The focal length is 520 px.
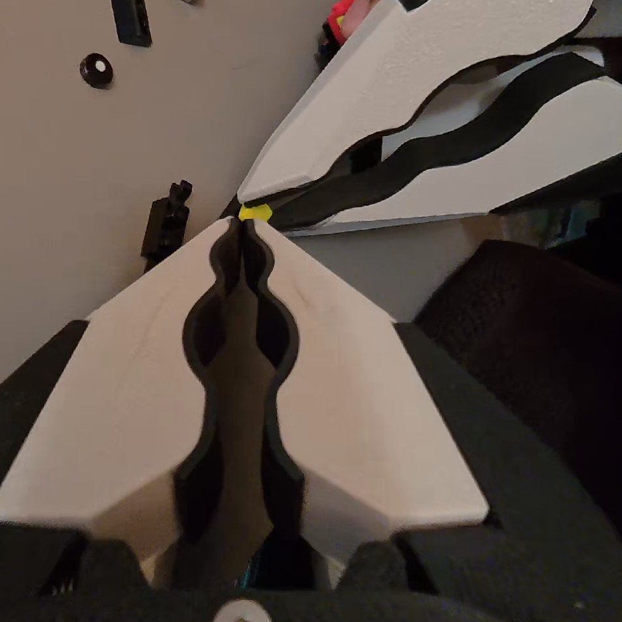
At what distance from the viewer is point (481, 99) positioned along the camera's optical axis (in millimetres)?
162

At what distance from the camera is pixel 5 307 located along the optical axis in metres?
0.108

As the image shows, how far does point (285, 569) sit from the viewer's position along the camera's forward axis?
0.185m

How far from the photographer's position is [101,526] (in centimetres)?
6.3

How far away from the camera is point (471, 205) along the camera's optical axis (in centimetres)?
14.9

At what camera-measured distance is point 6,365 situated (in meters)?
0.108

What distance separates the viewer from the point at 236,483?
160mm

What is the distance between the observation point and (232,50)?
0.526 ft

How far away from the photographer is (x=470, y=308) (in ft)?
0.831

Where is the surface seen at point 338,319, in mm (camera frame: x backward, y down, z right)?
(-99, 1, 5)

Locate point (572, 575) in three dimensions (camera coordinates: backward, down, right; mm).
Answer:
(-65, 29, 29)
